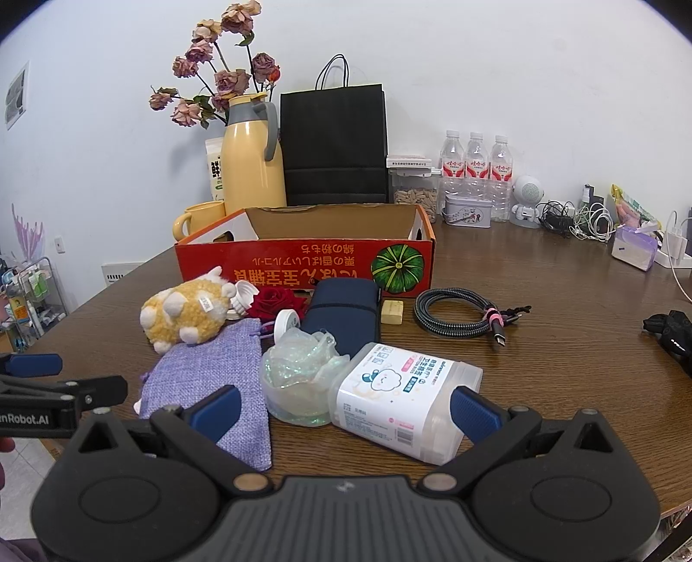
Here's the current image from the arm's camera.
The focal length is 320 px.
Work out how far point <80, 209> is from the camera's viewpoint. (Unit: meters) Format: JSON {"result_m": 1.016}
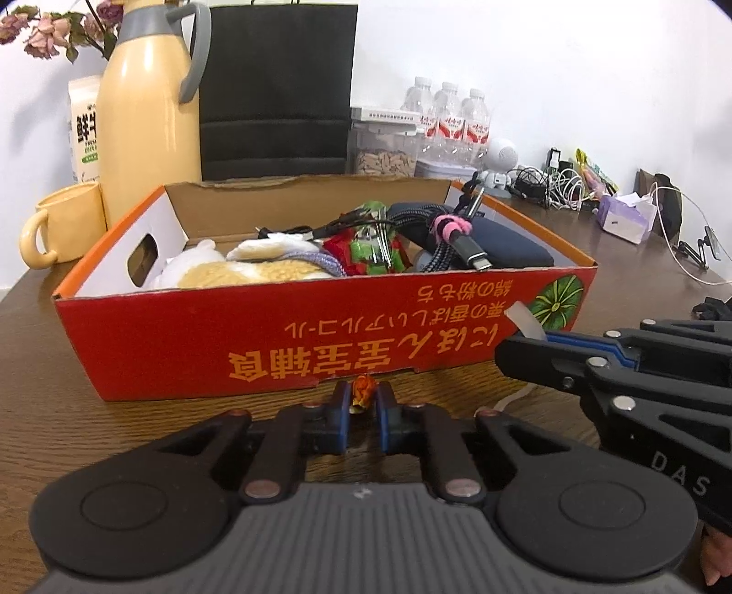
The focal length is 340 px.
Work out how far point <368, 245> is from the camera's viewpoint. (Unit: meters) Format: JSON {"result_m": 0.216}
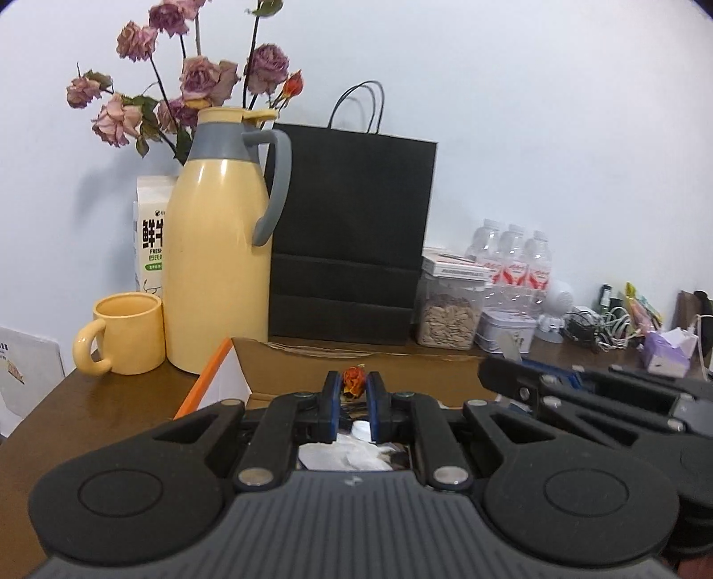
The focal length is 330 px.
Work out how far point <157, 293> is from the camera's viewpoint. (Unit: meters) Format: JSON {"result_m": 0.417}
